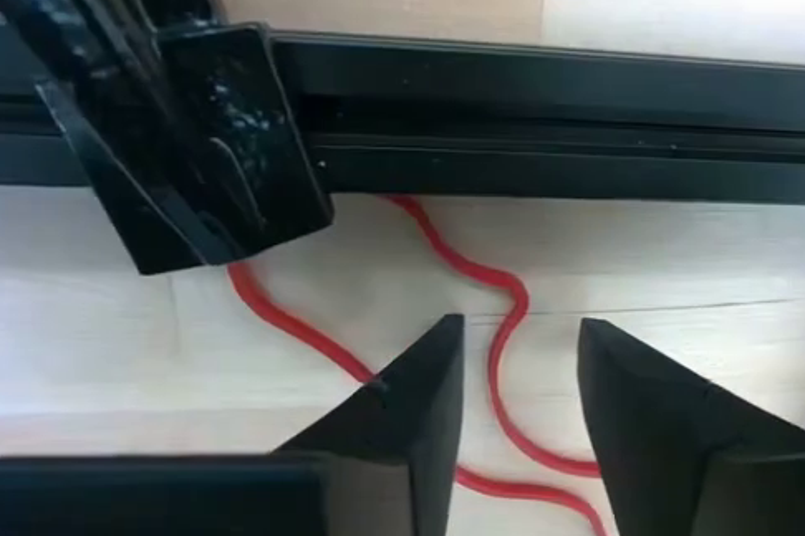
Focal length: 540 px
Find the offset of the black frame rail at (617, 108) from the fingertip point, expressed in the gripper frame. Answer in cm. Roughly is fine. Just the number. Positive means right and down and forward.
1, -5, -2
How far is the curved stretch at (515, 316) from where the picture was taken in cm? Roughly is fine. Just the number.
11
